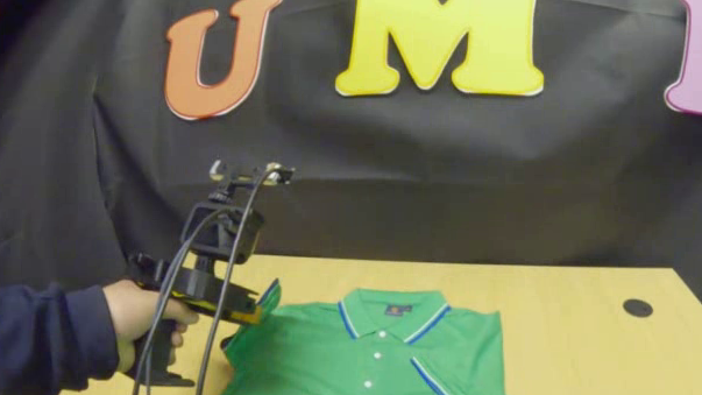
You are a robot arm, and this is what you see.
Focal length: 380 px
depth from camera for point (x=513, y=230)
0.632 m
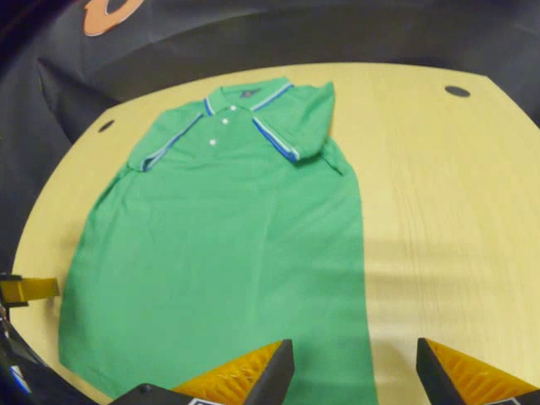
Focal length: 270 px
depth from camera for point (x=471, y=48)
0.387 m
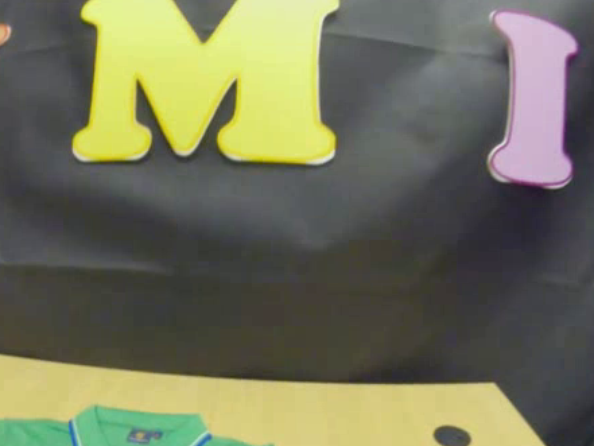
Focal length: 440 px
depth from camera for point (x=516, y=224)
0.587 m
